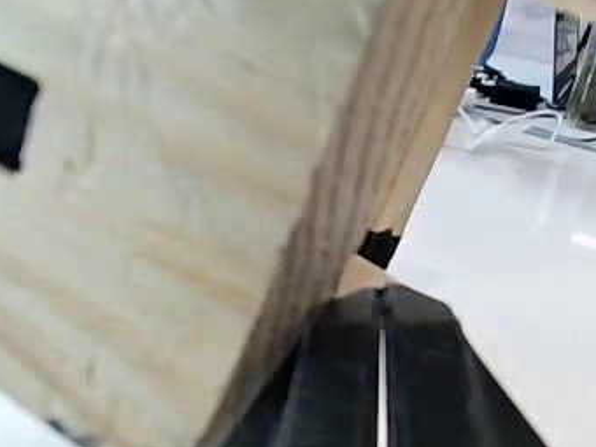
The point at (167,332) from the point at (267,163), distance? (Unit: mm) Roughly 29mm.
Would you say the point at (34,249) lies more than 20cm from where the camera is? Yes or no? No.
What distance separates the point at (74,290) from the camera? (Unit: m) Roughly 0.085m.
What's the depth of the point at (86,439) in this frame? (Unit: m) Roughly 0.086m.
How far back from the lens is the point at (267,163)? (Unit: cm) Roughly 7.5cm.
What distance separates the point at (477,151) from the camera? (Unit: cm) Roughly 60.2cm.
